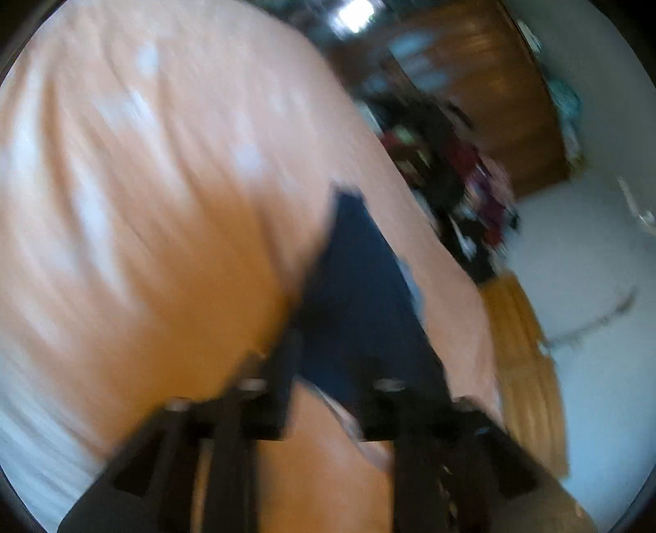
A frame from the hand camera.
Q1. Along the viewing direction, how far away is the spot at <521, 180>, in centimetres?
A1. about 169.9 centimetres

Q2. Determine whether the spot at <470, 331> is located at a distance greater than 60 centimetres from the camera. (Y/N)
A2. Y

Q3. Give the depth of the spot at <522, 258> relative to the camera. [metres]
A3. about 1.475 metres

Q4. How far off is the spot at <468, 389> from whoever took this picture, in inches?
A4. about 26.5 inches

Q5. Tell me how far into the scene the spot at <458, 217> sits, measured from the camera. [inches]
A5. about 57.9 inches

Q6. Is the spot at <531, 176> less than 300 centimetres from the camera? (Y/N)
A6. Y

